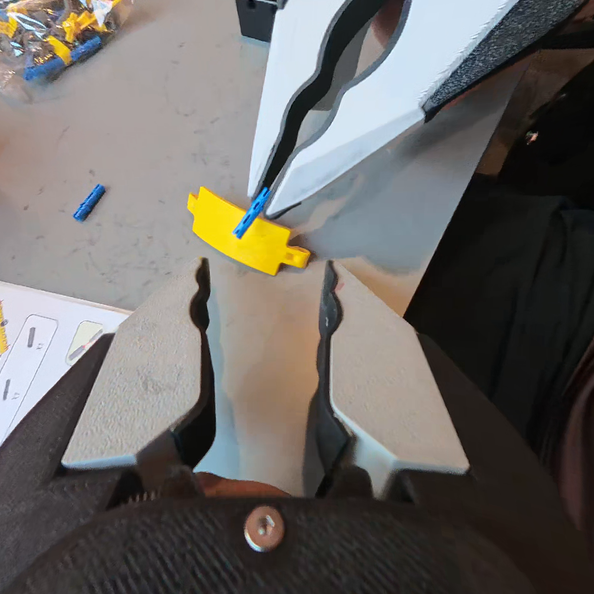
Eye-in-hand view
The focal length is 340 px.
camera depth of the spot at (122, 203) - 18 centimetres.
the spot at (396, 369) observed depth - 8 centimetres.
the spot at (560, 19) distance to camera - 9 centimetres.
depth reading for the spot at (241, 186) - 18 centimetres.
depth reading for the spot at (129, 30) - 23 centimetres.
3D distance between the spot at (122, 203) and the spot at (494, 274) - 25 centimetres.
